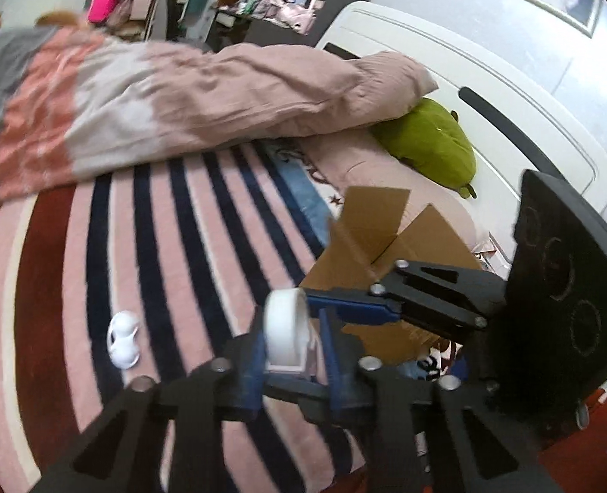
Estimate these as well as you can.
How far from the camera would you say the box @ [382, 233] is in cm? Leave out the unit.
35.2

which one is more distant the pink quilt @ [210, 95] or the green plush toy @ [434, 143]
green plush toy

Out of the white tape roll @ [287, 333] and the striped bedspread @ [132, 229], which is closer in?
white tape roll

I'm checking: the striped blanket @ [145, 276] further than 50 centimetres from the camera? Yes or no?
No

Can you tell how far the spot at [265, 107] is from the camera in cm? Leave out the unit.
43.8

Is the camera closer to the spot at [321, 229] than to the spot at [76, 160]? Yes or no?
No

